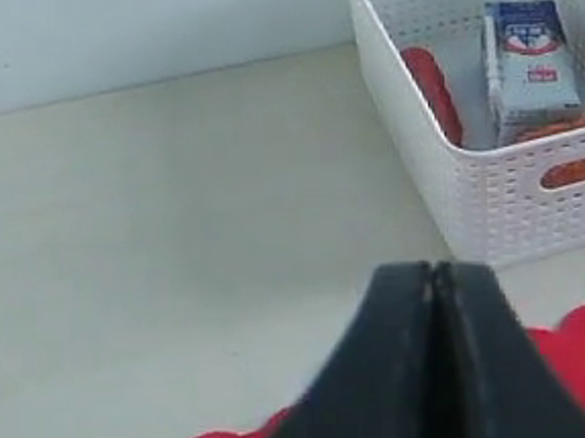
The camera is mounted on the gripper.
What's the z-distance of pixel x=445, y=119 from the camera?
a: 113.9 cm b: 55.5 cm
b

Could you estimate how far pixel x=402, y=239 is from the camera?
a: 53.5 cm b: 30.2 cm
a

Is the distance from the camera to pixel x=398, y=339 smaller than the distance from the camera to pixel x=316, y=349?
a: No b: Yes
b

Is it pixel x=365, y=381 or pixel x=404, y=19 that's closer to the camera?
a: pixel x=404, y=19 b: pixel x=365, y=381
b

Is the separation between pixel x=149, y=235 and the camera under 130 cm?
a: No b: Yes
b

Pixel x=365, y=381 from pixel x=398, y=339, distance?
0.8 cm.

